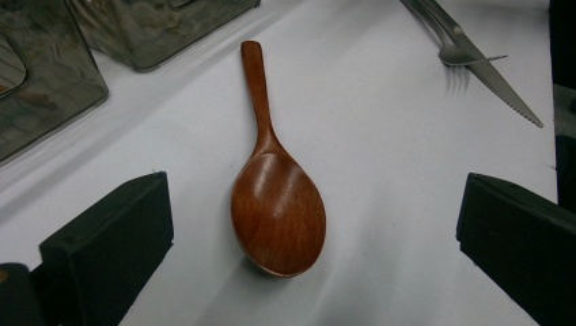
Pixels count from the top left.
Operator: I'd like the distance from the camera to the brown wooden spoon seen at (275, 204). (in millimeters)
Robot: 132
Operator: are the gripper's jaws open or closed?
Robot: open
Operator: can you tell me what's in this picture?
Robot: a brown wooden spoon lies on a white surface between two dark gripper fingers, with a metal fork and knife at the top right and grayish see-through containers at the top left.
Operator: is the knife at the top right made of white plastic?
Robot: no, it's metal
